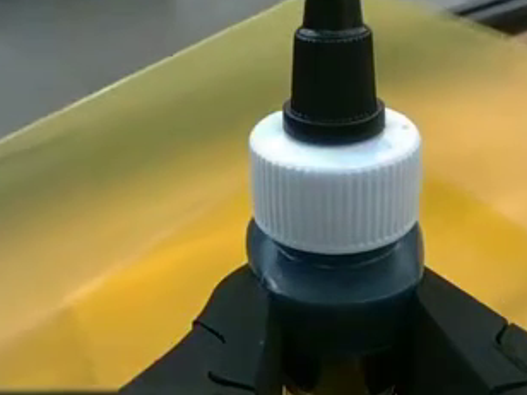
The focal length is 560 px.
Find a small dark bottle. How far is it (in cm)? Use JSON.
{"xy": [332, 207], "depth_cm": 7.8}
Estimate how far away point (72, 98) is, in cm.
178.3
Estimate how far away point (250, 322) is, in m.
0.07
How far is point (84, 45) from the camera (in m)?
2.01
